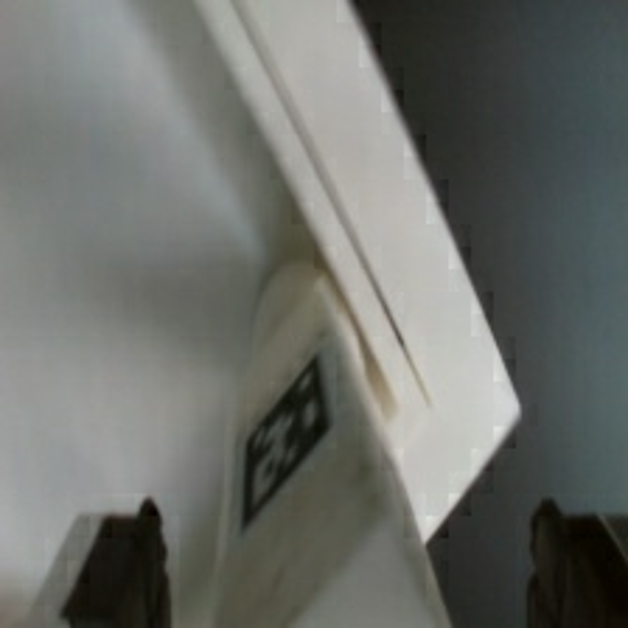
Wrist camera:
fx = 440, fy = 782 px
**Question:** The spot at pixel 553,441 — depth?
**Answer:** ~6.7 in

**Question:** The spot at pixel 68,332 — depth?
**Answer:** ~5.6 in

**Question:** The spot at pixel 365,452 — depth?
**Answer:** ~2.7 in

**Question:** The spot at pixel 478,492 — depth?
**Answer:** ~6.7 in

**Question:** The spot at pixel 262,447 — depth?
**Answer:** ~3.6 in

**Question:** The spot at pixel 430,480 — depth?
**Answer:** ~5.3 in

